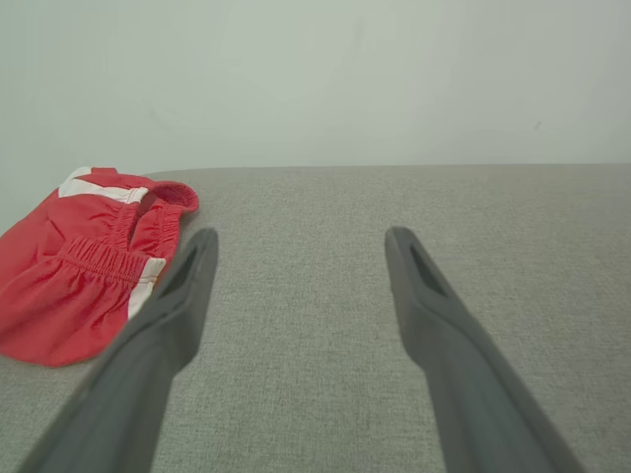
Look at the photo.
1. Between the surface at <132, 87> and the surface at <156, 203>, what's closest to the camera?
surface at <156, 203>
2. Say the depth of the surface at <375, 276>. Use cm. Leave out the unit.
30.2
3. The surface at <102, 401> nearer to the lens than the surface at <348, 100>?
yes
4. How far from the camera would you say the surface at <422, 52> is (cm)? Leave out the unit.
59.2
